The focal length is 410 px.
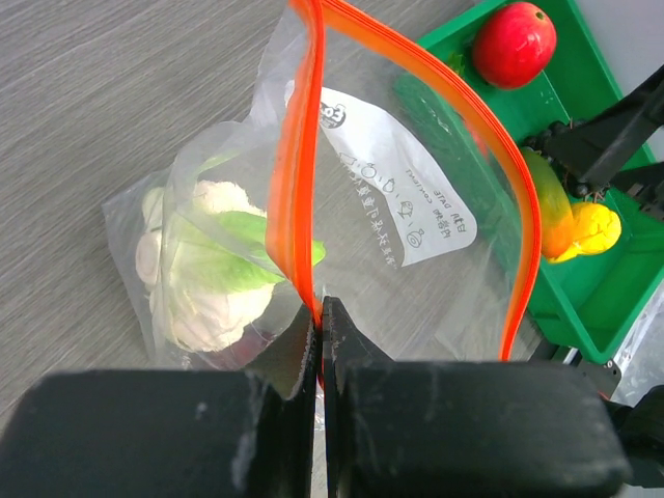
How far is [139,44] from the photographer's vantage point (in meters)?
0.322

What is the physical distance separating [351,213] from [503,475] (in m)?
0.358

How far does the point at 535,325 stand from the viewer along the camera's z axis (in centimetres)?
46.4

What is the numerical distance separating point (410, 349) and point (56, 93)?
0.362 meters

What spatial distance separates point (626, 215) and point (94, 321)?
622mm

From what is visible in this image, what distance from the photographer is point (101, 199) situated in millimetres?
301

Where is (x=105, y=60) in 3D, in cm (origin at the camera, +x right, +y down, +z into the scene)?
(-17.6, -14.7, 31.1)

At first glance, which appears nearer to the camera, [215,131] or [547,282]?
[215,131]

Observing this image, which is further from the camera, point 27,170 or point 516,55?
point 516,55

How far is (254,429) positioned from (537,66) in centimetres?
47.9

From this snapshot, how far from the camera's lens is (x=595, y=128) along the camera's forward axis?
30.1cm

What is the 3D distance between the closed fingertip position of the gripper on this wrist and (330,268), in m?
0.220

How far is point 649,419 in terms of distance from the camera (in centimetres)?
36.2

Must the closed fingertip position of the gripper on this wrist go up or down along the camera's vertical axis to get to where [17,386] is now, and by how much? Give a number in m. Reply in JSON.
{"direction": "down", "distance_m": 0.073}

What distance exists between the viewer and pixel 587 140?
11.92 inches

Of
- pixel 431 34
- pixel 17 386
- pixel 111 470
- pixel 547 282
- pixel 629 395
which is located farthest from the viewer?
pixel 629 395

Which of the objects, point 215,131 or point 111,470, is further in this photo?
point 215,131

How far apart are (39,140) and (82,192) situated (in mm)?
45

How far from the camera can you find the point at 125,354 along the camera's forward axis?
298 mm

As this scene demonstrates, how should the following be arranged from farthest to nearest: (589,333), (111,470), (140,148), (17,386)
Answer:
(589,333) > (140,148) > (17,386) > (111,470)

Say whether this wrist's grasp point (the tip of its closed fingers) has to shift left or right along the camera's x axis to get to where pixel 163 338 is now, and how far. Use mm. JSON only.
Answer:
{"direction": "left", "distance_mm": 121}

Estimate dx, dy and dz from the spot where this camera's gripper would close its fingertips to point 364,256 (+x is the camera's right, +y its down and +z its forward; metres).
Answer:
(0.033, -0.013, 0.235)

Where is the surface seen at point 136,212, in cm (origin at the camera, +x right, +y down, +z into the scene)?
(-15.0, -3.0, 31.0)

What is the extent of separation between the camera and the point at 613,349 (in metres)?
0.423

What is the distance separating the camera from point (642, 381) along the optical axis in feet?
1.719

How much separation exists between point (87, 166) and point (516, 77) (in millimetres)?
405

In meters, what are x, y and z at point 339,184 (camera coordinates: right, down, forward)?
(0.006, -0.062, 0.381)
